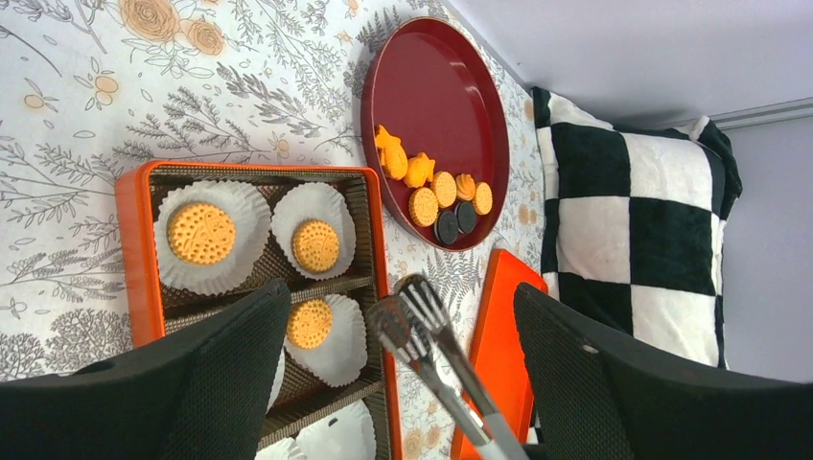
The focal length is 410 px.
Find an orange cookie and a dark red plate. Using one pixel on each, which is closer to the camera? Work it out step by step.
Orange cookie: at (201, 235), depth ≈ 30.8 cm
Dark red plate: at (430, 96), depth ≈ 54.9 cm
Depths: 30.8 < 54.9
Closer to the camera: orange cookie
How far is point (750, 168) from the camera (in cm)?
80.7
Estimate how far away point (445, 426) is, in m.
0.555
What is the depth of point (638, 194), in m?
0.714
